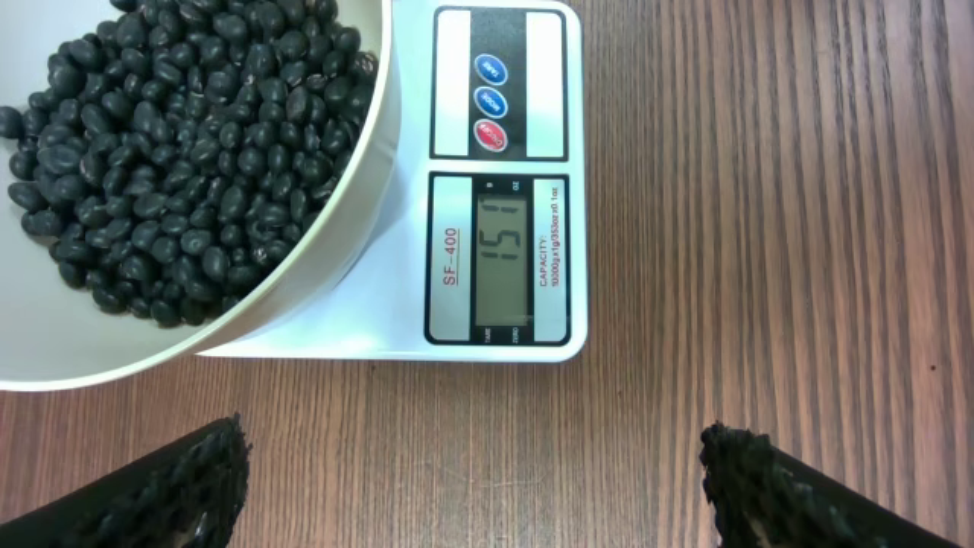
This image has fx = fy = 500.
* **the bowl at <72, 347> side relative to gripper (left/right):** left
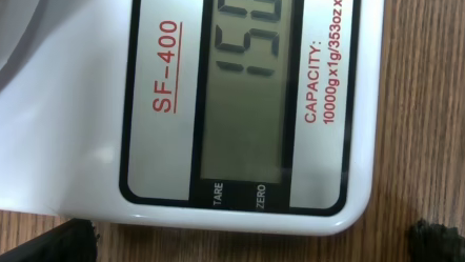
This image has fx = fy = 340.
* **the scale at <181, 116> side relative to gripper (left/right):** left
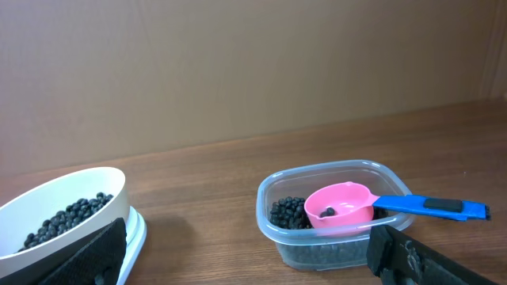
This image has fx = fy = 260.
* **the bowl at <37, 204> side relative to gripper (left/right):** left
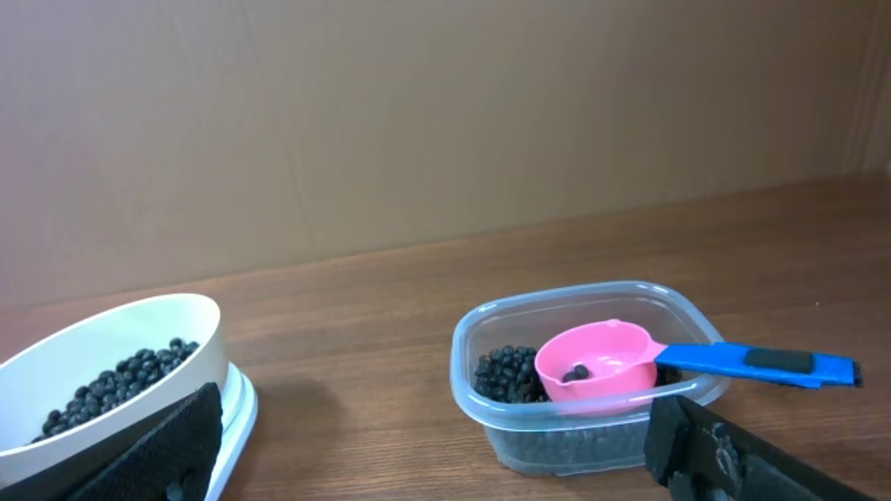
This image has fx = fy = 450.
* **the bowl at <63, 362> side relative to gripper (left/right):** left
